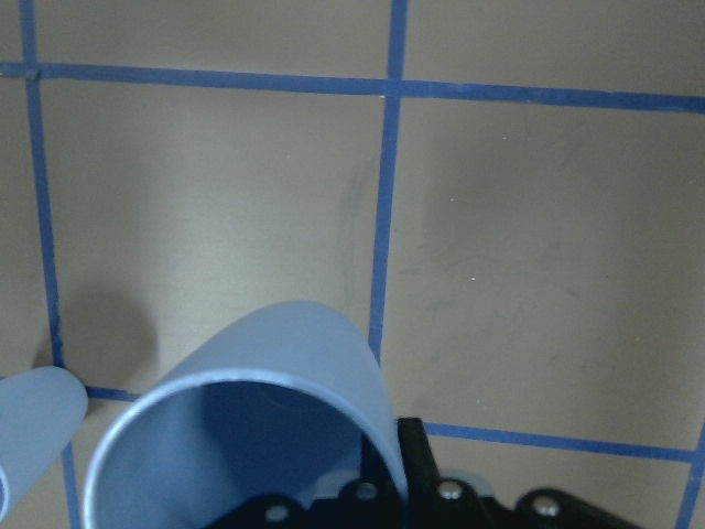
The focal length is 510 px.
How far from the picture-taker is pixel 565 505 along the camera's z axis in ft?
0.34

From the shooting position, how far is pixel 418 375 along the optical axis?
1.198 ft

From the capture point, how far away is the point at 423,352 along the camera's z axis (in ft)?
1.18

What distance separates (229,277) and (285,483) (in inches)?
7.61

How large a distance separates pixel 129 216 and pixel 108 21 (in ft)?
0.41

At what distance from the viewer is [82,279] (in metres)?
0.37

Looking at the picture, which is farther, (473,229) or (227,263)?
(227,263)

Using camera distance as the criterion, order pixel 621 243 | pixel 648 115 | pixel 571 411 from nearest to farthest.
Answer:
1. pixel 648 115
2. pixel 621 243
3. pixel 571 411

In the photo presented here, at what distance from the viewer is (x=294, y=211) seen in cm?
34.3

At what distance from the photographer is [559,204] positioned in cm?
32.5

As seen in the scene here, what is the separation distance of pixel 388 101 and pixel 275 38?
3.14 inches

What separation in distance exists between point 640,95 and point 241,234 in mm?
265

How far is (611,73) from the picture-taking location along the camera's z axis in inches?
11.94

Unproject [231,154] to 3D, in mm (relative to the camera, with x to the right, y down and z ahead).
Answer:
(-81, -74, 338)

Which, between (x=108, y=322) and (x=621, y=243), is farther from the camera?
(x=108, y=322)

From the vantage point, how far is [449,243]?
0.34 metres

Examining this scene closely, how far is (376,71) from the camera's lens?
1.036 ft

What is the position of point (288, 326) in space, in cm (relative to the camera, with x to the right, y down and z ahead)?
(-2.3, 2.1, 17.8)

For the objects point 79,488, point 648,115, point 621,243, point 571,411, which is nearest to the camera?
point 648,115

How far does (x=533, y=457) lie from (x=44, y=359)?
14.92 inches

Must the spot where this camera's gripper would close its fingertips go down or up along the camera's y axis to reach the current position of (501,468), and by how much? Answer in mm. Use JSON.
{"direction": "down", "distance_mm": 92}

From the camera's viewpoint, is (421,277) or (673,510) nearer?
(421,277)

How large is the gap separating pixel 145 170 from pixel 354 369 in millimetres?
250

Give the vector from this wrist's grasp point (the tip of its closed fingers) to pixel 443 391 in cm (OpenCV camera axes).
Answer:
(5.2, 3.2, 20.6)

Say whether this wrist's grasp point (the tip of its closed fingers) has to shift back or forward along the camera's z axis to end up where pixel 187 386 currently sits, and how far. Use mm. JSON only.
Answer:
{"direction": "back", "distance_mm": 36}

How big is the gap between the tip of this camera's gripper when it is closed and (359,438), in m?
0.05

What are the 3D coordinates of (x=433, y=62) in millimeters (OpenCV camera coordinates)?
(49, -124, 311)
